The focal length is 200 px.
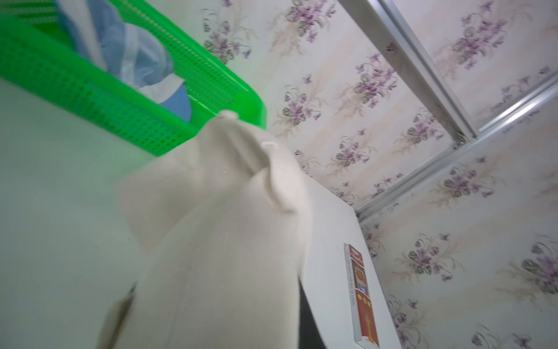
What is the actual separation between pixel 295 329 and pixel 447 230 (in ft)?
2.13

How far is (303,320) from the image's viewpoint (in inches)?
2.70

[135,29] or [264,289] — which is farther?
[135,29]

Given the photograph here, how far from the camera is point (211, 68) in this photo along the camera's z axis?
0.42m

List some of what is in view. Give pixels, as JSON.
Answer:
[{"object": "cap", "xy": [226, 241]}]

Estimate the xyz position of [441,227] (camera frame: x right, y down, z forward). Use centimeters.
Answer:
(44.4, 14.1, 54.2)

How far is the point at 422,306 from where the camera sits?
0.49 m

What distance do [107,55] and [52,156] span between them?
16.8 cm

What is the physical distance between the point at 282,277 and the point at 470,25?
2.145ft

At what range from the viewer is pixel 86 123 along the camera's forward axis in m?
0.25

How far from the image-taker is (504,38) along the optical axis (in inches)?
17.65

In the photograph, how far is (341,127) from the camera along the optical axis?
1.882 feet

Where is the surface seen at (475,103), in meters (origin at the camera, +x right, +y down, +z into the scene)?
(0.525, -0.174, 0.528)

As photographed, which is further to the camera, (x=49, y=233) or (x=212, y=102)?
(x=212, y=102)

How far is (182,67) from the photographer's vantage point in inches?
16.08

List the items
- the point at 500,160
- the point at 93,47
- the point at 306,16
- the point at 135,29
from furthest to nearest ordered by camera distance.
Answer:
the point at 500,160 > the point at 306,16 > the point at 135,29 > the point at 93,47

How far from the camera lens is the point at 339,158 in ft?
2.06

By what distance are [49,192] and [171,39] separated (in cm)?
32.6
